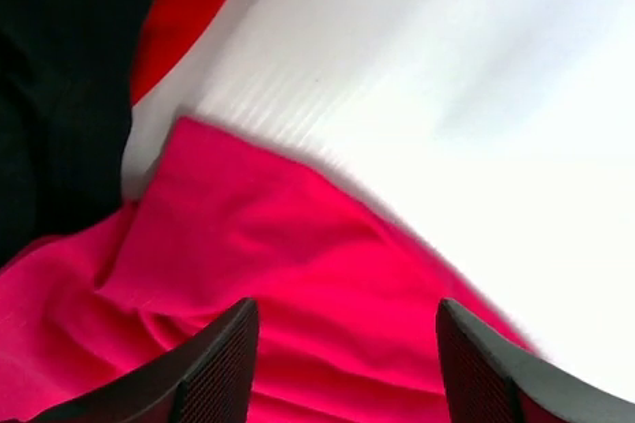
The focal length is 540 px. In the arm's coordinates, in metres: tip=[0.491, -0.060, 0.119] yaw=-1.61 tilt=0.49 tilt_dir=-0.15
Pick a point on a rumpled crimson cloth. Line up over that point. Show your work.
Rumpled crimson cloth: at (302, 300)
Where the gripper would land: (334, 203)
Error right in the image ≈ -0.016 m
Error up in the image ≈ -0.051 m
Image right, in the arm's axes = (cos(yaw), sin(yaw)) = (cos(-1.61), sin(-1.61)) = (-0.039, -0.999)
Image up, in the arm's axes = (-sin(yaw), cos(yaw)) = (0.999, -0.039)
Move = error right × image right + error up × image up = -0.016 × (-0.039, -0.999) + (-0.051) × (0.999, -0.039) = (-0.050, 0.018) m
Target = tip + move = (0.491, -0.060) + (-0.050, 0.018) = (0.441, -0.042) m
Distance to move = √((-0.050)² + 0.018²) = 0.053 m
Lined up already (within 0.02 m)? 0.053 ≥ 0.02, so no
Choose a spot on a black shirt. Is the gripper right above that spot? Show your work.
Black shirt: at (15, 82)
Where the gripper would land: (334, 203)
Error right in the image ≈ -0.094 m
Error up in the image ≈ 0.059 m
Image right, in the arm's axes = (cos(yaw), sin(yaw)) = (cos(-1.61), sin(-1.61)) = (-0.039, -0.999)
Image up, in the arm's axes = (-sin(yaw), cos(yaw)) = (0.999, -0.039)
Move = error right × image right + error up × image up = -0.094 × (-0.039, -0.999) + 0.059 × (0.999, -0.039) = (0.063, 0.092) m
Target = tip + move = (0.491, -0.060) + (0.063, 0.092) = (0.554, 0.032) m
Distance to move = √(0.063² + 0.092²) = 0.112 m
Lined up (within 0.02 m)? 0.112 ≥ 0.02, so no
